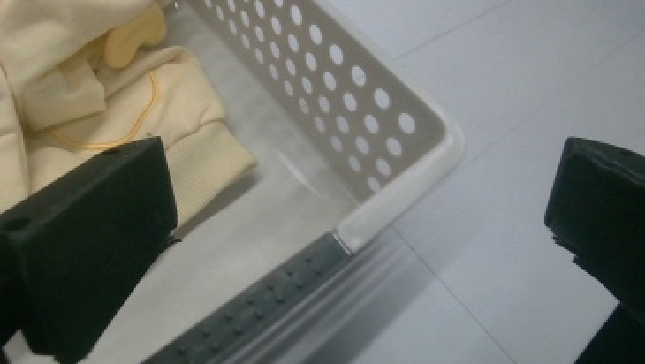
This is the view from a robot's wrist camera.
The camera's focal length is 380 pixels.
How far from the clothes @ (133, 106) is the basket @ (400, 140) (cm)?
14.5 cm.
Which lies at the greater depth: the clothes @ (133, 106) or the basket @ (400, 140)?
The clothes.
Find the depth of the spot at pixel (447, 363). Report lengths in cm.
17.6 cm.
The spot at pixel (485, 87) — depth (cm)?
27.2 cm.
Judging from the image, how far is the spot at pixel (357, 34) from the spot at pixel (386, 257) (cm)?
11.0 cm.
How far is the spot at pixel (386, 257) from me, looking through this camera (cm)?
19.9 cm.
Seen from the camera, which is farther off, the spot at pixel (182, 45) or the spot at pixel (357, 34)?
The spot at pixel (182, 45).
